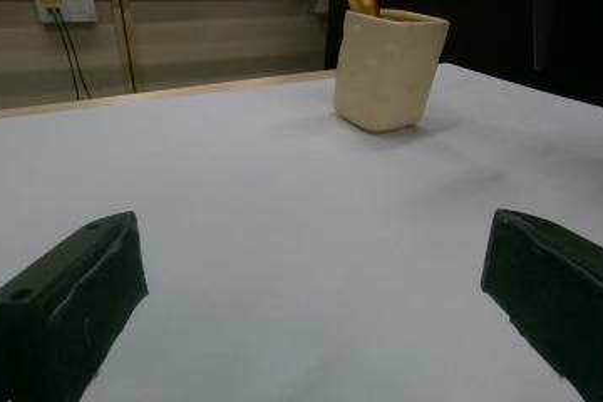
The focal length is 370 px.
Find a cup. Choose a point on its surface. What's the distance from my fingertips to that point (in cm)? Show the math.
Where the fingertips would meet: at (307, 225), depth ≈ 11.4 cm
Cup: at (386, 71), depth ≈ 34.3 cm
Ahead = object depth − fingertip depth = 34.3 − 11.4 = 22.9 cm
Right of the fingertips ≈ 9.4 cm
Down from the fingertips ≈ -13.1 cm
Distance = √(ahead² + right² + down²) = √(22.9² + 9.4² + (-13.1)²) = 28.0 cm
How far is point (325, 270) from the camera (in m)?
0.217
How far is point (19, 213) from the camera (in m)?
0.243
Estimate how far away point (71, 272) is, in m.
0.061
